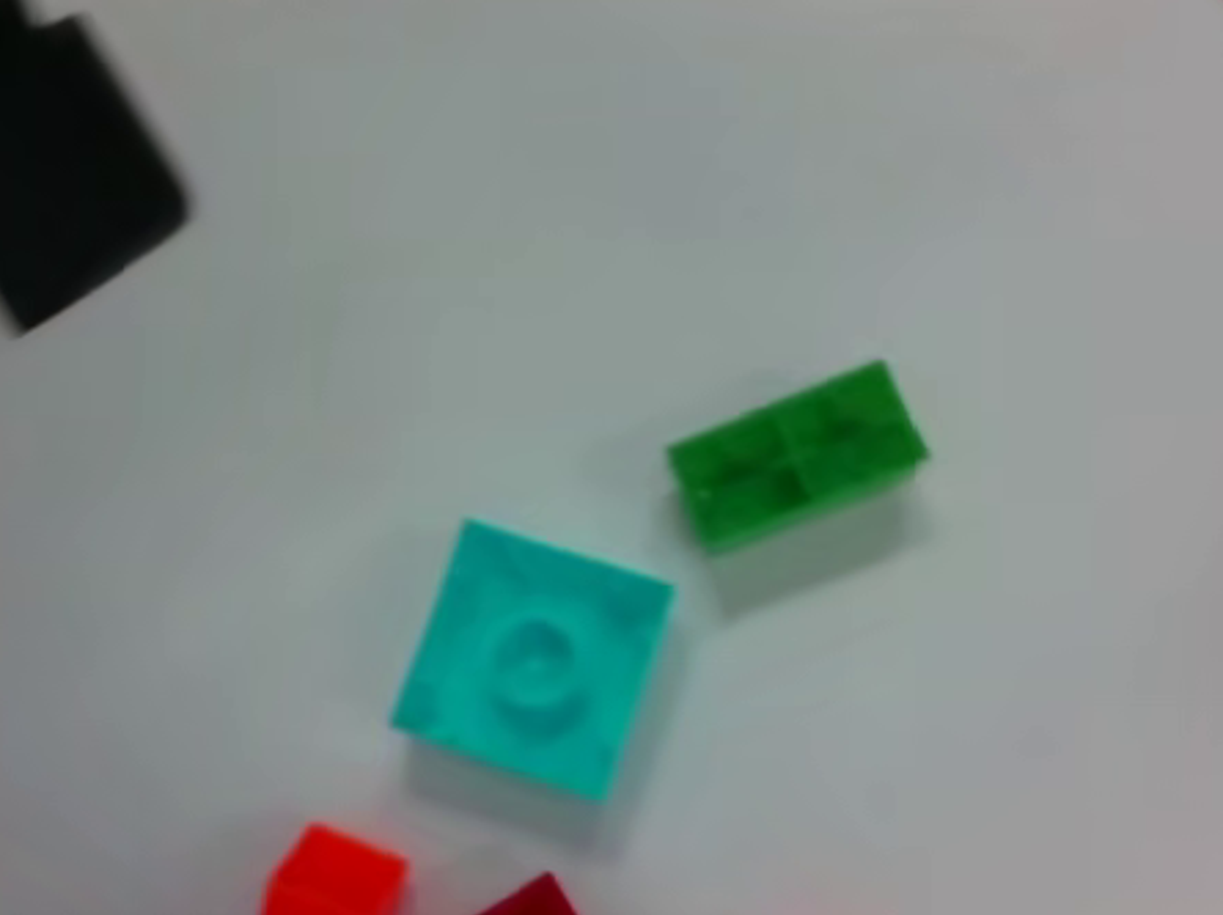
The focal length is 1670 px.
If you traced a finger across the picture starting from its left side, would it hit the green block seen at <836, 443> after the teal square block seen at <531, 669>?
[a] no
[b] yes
b
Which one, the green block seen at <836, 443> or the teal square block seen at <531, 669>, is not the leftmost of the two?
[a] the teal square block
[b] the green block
b
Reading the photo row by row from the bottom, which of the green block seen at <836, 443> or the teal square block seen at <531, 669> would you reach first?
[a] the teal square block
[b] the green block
a
